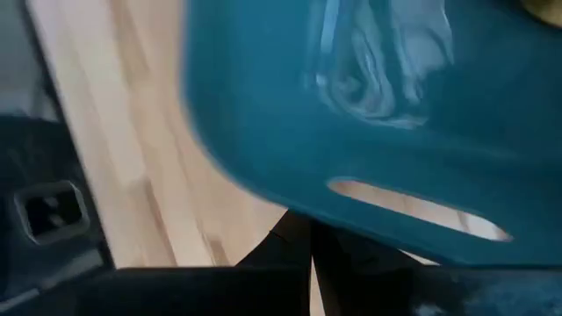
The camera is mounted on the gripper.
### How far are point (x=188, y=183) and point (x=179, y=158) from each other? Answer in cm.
1.9 centimetres

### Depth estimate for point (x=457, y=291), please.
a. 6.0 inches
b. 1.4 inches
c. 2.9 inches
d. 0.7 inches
b

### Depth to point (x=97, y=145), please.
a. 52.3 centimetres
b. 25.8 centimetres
b

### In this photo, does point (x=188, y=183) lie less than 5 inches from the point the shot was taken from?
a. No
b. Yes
a

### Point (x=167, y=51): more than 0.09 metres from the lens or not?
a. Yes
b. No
a

